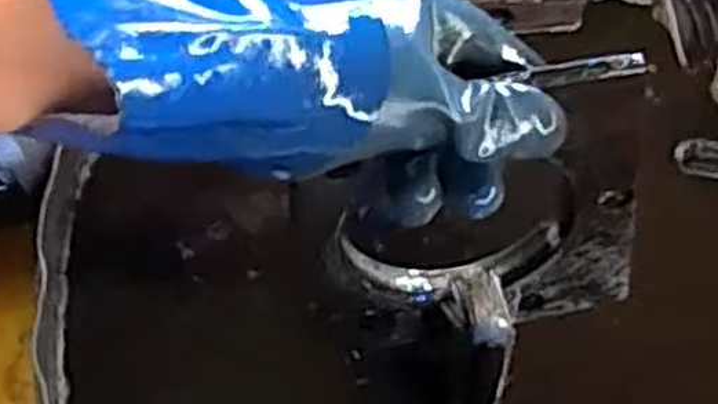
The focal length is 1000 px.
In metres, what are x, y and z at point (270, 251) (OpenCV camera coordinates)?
(-0.050, 0.027, 0.566)

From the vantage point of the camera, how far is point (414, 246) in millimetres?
543

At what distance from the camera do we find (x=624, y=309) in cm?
54.2

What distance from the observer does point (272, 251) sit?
0.566m

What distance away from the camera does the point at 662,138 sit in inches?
22.36

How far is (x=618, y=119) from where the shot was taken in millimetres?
573

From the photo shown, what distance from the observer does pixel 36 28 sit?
0.330 meters

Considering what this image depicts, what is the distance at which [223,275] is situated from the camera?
0.573 metres

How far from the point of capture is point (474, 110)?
37.2 cm

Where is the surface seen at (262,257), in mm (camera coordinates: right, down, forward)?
(-55, 30, 568)

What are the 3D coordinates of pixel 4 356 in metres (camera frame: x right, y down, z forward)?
(-0.305, 0.132, 0.857)

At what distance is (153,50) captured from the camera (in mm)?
307
